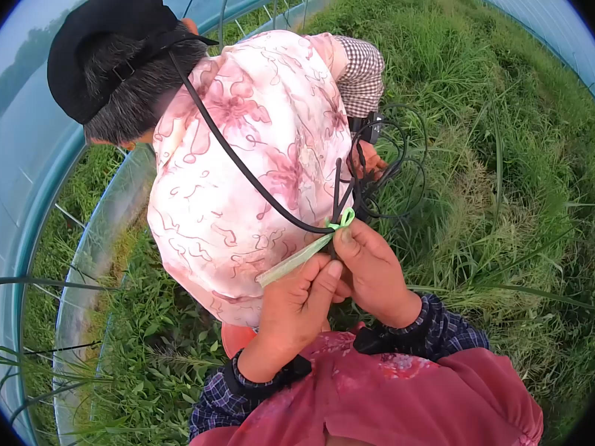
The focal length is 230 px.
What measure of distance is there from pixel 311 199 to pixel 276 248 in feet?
0.242

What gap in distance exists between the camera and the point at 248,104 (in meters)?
0.206

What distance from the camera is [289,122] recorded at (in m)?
0.234

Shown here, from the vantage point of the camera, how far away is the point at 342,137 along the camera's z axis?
33.6cm

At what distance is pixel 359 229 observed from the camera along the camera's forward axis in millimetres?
215

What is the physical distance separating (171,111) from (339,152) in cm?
23.9

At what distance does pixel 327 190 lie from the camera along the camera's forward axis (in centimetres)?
30.5

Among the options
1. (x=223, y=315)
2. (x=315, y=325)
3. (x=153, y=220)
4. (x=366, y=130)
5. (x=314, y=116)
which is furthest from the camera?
(x=366, y=130)

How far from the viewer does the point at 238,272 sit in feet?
0.865

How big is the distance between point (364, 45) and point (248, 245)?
42.7 centimetres

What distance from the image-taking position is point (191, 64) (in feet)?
0.543

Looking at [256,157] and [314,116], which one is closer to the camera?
[256,157]

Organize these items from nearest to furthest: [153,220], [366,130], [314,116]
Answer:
[153,220], [314,116], [366,130]

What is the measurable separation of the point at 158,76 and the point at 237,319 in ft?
1.082

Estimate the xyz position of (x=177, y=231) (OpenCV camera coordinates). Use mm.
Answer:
(-121, 9, 208)

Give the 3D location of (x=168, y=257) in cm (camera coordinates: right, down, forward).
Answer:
(-15.0, 4.1, 23.4)

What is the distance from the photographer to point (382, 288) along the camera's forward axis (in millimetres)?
192

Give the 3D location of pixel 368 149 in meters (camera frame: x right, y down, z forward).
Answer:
(0.163, -0.167, 0.487)

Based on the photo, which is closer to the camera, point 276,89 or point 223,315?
point 276,89

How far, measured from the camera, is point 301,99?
247mm

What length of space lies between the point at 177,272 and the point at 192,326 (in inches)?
45.94

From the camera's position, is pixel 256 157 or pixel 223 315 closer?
pixel 256 157

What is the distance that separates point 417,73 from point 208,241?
7.947ft
